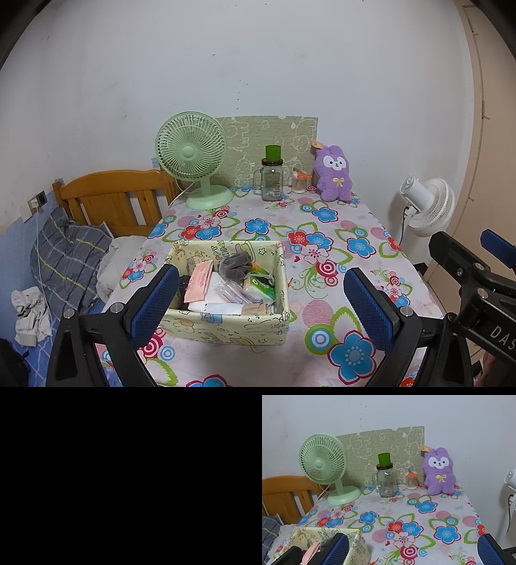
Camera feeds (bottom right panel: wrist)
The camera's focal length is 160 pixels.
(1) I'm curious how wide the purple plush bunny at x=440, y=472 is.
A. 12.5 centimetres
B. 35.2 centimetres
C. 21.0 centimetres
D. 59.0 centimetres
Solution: A.
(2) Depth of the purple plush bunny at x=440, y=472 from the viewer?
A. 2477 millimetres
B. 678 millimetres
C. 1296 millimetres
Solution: B.
